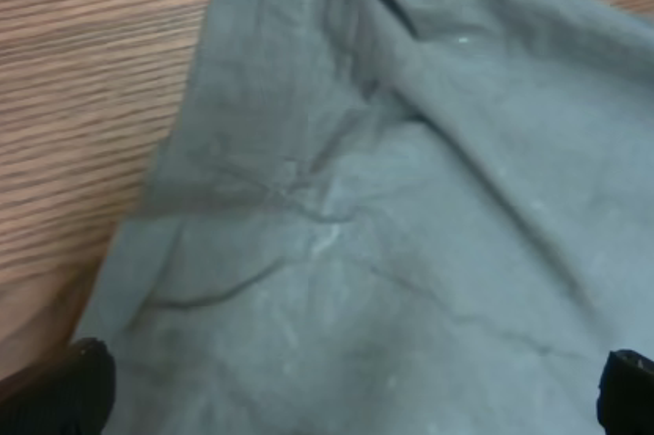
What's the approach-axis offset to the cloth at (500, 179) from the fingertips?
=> Something like 14.1 cm.
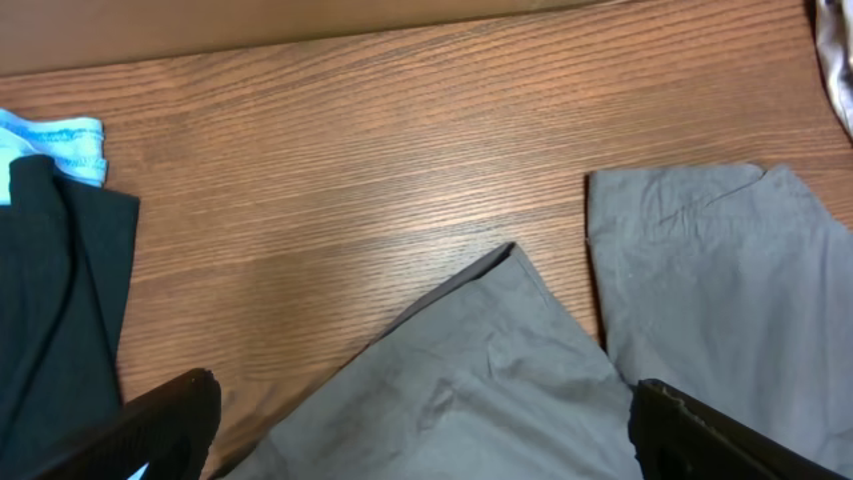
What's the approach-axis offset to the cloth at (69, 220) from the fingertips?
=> Something like 19.7 cm.
